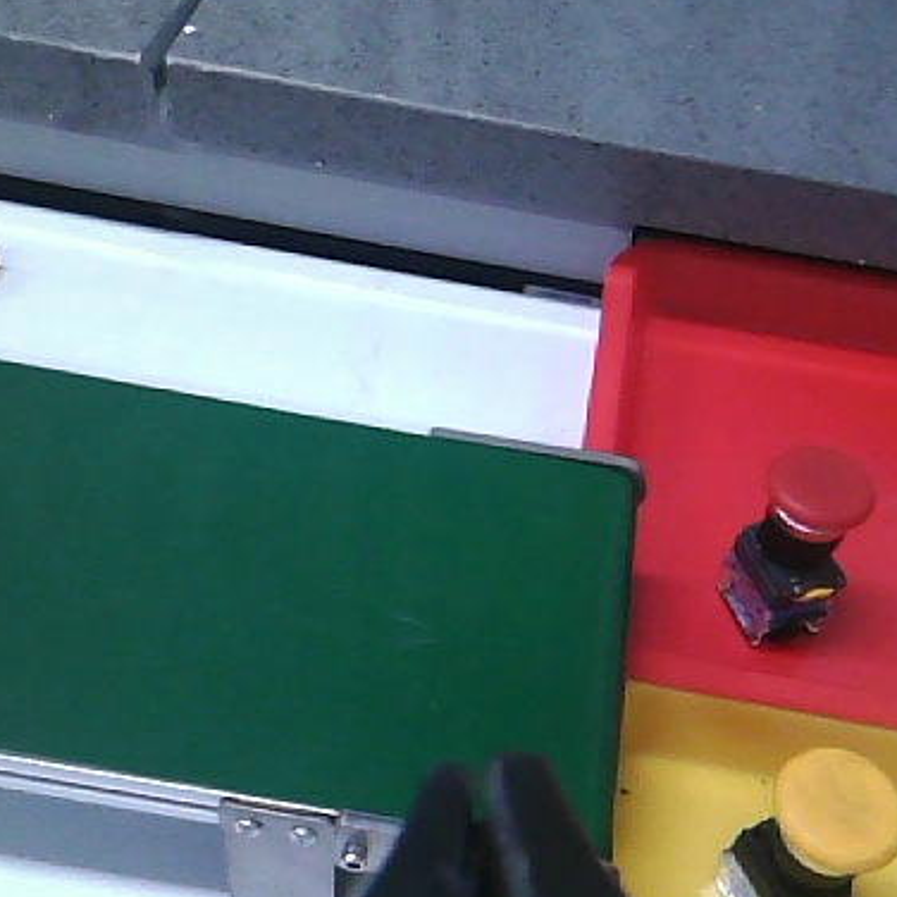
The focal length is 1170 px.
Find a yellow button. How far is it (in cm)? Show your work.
Pixel: (843, 812)
Endpoints: (840, 750), (840, 874)
Size in pixels = 874 - 750 = 124 px
Real size ≈ 3.6 cm
Distance = focal length * real size / size in pixels = 1170 * 3.6 / 124 = 34.0 cm
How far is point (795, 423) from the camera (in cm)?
54.4
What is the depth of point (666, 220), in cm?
53.1
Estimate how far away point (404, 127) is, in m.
0.515
